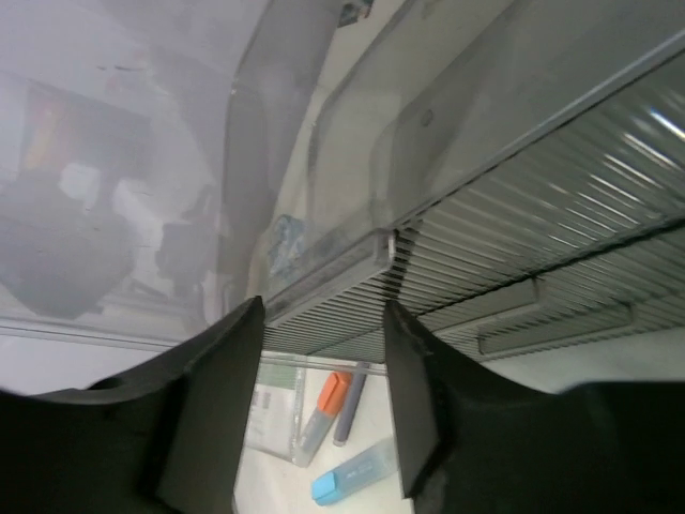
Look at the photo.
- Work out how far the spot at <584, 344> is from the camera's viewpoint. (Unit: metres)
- 0.206 metres
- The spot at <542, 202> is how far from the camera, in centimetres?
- 10.1 centimetres
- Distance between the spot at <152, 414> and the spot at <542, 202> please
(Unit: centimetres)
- 9.4 centimetres
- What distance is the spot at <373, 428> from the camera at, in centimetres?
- 34.4 centimetres
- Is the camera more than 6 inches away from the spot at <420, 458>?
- no
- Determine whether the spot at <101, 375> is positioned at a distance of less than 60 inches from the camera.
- yes
